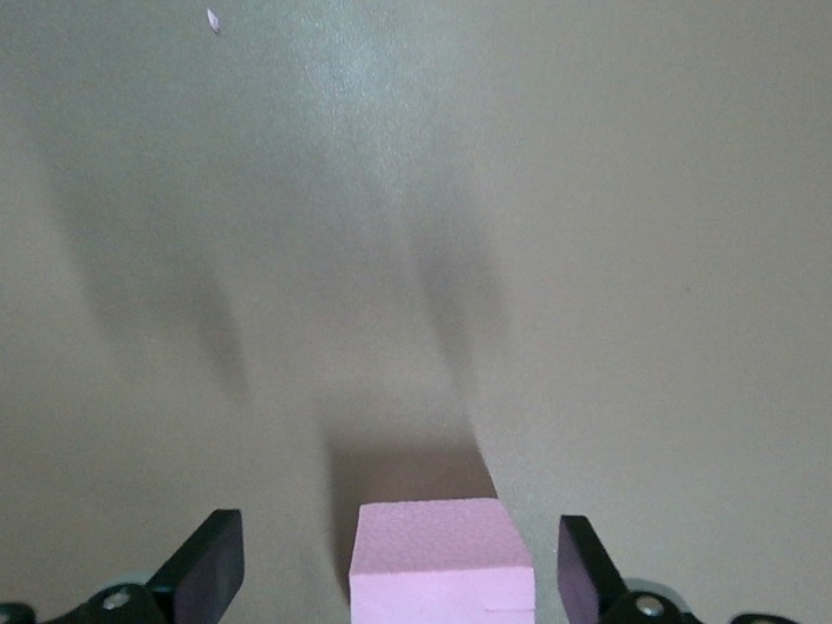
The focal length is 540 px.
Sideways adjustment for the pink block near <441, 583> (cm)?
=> right 1.2 cm
